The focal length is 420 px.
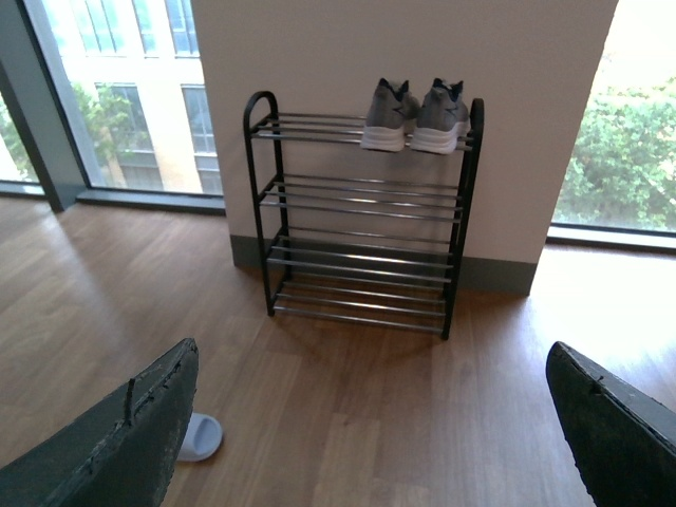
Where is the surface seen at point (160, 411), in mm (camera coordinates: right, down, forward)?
(-34, 29, 80)

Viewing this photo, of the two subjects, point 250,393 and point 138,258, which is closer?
point 250,393

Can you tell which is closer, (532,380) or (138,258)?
(532,380)

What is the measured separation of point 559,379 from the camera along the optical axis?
3.72 inches

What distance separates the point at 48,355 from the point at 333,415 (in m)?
0.69

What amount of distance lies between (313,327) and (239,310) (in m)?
0.21

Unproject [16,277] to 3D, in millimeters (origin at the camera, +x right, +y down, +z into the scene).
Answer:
(-953, 56, 1232)

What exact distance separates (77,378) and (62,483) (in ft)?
3.42

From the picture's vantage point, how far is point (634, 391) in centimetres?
8.0

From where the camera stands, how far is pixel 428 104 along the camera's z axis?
75.7 centimetres

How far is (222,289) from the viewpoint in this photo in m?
1.19

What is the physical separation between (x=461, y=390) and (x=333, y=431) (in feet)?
0.93

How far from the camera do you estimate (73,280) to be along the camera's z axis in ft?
4.00

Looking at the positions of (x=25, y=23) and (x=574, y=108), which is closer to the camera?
(x=574, y=108)

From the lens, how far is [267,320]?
3.524 feet

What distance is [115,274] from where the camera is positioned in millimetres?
1251

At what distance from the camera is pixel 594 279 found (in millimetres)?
1231

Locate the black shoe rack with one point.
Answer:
[359, 217]
